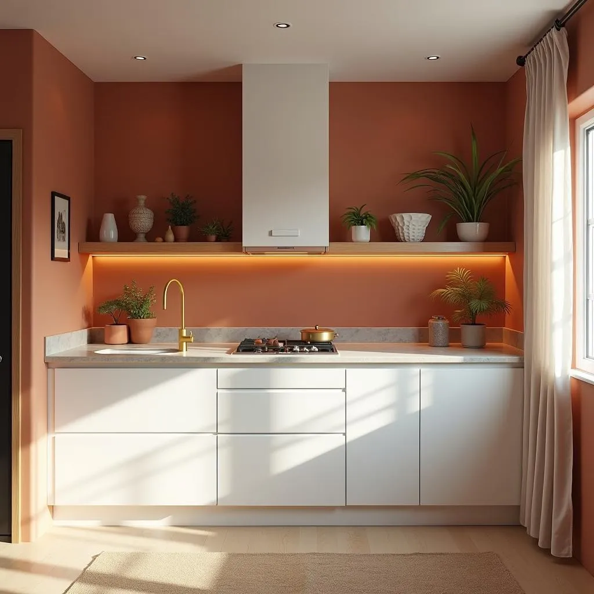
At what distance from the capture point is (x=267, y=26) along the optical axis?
10.7 feet

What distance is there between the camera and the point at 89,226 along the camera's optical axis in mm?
4094

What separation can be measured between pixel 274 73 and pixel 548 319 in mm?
2038

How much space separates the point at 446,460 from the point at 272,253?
1.55m

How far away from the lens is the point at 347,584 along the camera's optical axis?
2832mm

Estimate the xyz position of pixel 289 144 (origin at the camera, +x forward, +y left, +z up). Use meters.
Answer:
(3.74, 0.04, 0.88)

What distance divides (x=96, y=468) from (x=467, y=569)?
1.94 m

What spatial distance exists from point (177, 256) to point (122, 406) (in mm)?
1130

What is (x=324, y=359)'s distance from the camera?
3436 mm

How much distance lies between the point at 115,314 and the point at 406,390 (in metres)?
1.91

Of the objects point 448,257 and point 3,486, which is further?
point 448,257

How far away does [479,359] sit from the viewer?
11.3 feet

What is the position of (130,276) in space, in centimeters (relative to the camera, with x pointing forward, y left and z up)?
(418, 108, 13)

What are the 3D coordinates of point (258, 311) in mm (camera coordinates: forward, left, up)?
(4168, 248, -91)

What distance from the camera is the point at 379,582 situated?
112 inches

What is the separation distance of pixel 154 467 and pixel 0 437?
2.58ft

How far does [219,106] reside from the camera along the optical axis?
4.14m

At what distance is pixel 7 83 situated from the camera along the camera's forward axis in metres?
3.28

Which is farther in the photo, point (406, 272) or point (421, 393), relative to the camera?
point (406, 272)

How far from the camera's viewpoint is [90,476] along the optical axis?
11.3 feet

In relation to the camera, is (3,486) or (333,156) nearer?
(3,486)
